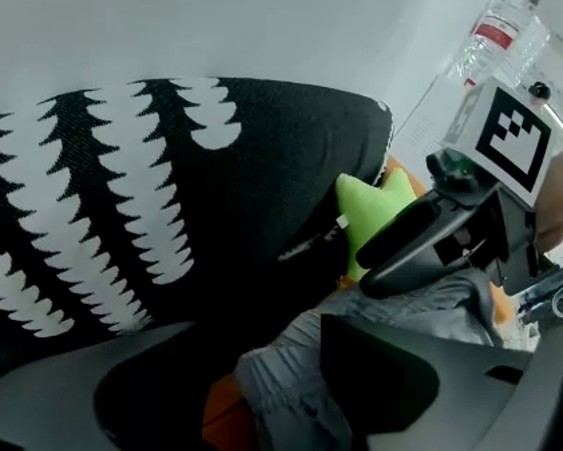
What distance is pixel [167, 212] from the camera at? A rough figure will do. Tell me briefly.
Approximately 15 cm.
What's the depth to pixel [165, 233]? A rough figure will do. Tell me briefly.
16 cm.
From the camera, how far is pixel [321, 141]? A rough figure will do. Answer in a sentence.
The depth is 26 cm.
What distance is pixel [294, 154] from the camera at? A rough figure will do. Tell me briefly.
Looks like 23 cm.
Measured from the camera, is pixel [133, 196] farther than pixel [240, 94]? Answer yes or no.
no
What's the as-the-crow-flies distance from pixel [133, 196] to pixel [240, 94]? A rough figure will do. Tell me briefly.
About 12 cm.
